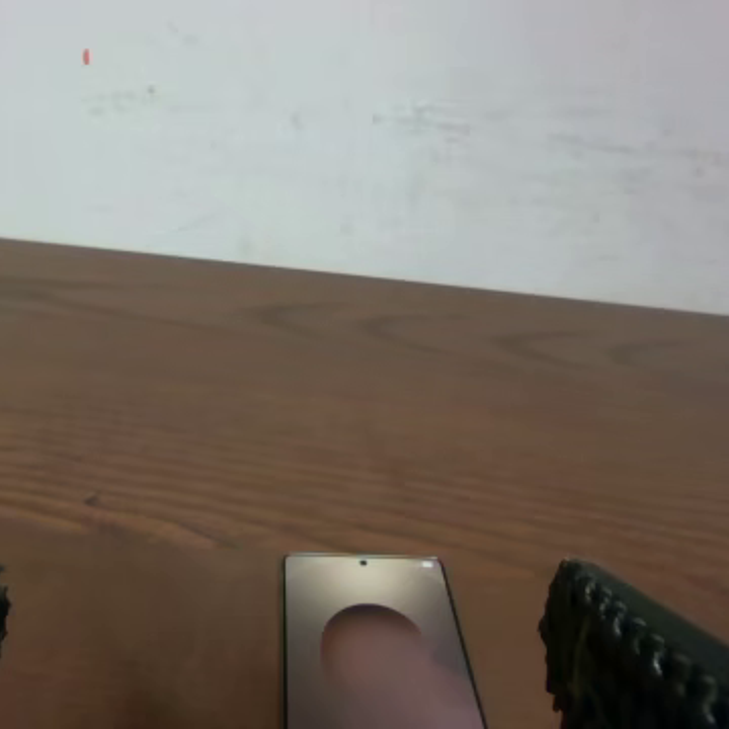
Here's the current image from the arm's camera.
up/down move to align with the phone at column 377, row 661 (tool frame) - down: 6.2 in
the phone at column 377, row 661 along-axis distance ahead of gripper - 4.7 in
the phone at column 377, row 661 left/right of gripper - right
